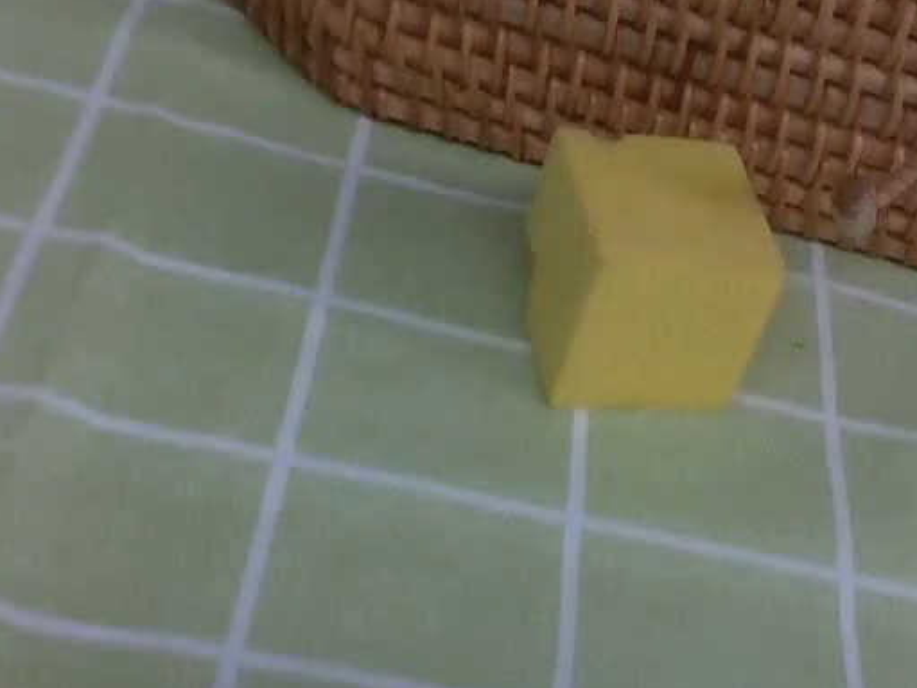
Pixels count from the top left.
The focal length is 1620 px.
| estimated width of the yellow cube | 4.5 cm |
